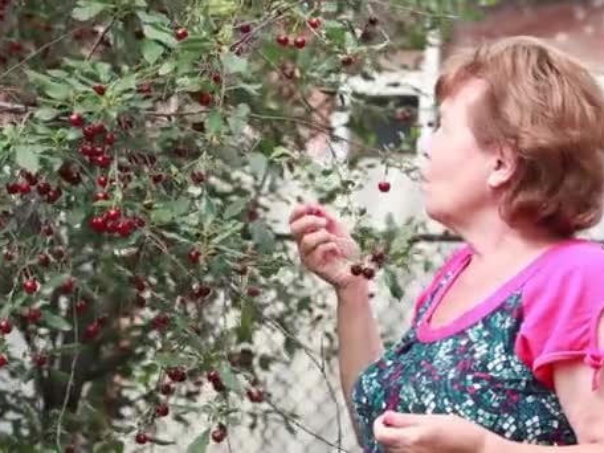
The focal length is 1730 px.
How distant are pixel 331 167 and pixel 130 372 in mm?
1278

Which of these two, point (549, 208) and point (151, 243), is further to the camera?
point (151, 243)

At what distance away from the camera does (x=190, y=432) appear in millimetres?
4419

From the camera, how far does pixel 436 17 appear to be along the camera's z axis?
12.7 feet

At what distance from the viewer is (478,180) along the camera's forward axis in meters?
2.02

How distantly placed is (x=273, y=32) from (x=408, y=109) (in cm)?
147

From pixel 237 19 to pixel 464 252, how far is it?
104cm

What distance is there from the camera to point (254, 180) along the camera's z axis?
440 centimetres

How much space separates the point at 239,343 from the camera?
3.88 metres

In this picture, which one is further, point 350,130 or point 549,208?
point 350,130

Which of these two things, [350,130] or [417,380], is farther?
[350,130]

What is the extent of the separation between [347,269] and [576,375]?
58 centimetres

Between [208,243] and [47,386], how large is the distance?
1.10 metres

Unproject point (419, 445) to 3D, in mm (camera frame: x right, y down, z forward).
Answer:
(123, 229, 1816)

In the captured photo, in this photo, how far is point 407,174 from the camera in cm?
350

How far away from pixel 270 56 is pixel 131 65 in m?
0.37

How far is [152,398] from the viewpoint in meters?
3.82

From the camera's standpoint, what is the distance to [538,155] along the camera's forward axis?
1.95 m

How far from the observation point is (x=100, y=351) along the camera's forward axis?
14.0ft

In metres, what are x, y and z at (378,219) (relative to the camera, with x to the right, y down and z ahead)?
(0.23, -0.02, 5.30)

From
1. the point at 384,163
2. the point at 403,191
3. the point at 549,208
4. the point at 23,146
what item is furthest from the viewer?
the point at 403,191

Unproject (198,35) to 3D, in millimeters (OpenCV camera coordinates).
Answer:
(-173, -319, 2889)

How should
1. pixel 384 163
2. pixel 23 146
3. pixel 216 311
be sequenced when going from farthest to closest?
1. pixel 216 311
2. pixel 384 163
3. pixel 23 146
